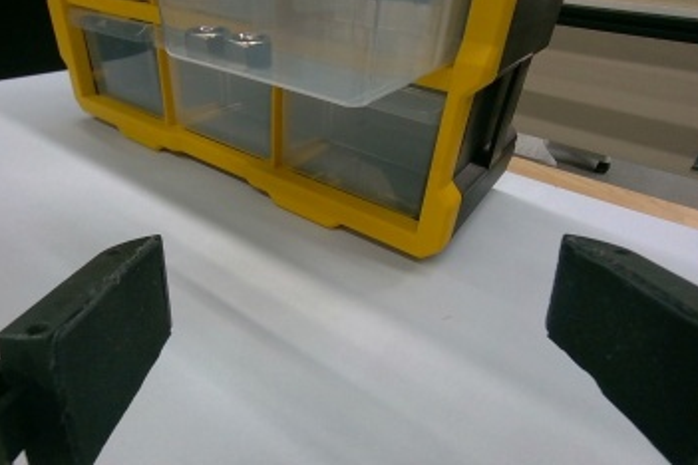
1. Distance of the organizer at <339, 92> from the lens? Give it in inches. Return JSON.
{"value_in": 6.3}
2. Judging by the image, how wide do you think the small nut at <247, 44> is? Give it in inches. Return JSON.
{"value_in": 0.5}
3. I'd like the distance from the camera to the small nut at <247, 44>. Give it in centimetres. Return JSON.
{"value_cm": 17.9}
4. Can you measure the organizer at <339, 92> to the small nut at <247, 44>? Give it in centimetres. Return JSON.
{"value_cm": 4.8}
